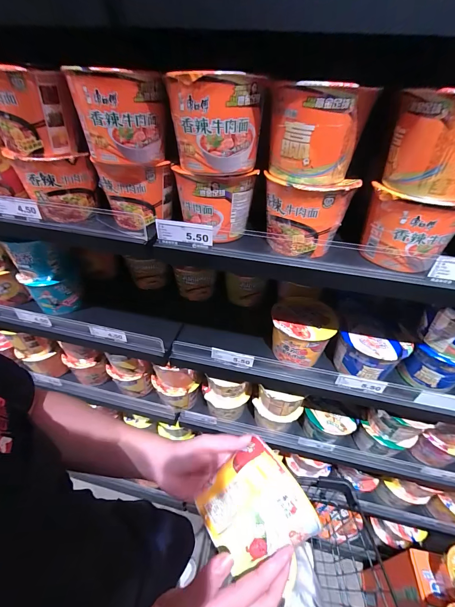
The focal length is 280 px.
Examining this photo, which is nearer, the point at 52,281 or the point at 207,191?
the point at 207,191

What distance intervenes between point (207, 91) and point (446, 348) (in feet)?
1.777

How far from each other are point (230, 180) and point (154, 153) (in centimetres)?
11.8

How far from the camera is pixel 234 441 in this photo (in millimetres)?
364

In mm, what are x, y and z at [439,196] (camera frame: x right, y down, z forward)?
(252, -127, 333)

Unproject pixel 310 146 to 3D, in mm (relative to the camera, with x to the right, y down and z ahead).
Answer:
(102, -193, 344)

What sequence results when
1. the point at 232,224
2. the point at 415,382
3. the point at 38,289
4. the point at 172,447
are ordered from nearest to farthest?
the point at 172,447 → the point at 232,224 → the point at 415,382 → the point at 38,289

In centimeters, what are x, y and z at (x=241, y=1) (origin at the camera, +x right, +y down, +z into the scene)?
(1.4, -29.2, 27.1)

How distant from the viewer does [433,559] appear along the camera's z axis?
2.497 ft

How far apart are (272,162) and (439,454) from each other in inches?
30.12

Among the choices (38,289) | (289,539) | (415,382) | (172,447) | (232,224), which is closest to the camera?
(289,539)

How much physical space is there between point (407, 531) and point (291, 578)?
495 millimetres

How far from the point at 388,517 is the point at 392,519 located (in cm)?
1.1

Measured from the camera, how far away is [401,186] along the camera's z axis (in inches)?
13.74

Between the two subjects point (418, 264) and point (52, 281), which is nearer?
point (418, 264)

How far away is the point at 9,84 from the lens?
0.357 metres

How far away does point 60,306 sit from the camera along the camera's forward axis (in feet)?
2.227

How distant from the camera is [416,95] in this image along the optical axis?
0.301 m

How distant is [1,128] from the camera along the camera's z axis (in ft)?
1.304

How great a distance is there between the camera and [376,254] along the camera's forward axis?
1.349ft

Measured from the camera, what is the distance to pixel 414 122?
31.4cm

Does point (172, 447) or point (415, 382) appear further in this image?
point (415, 382)

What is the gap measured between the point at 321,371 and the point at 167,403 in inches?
16.83
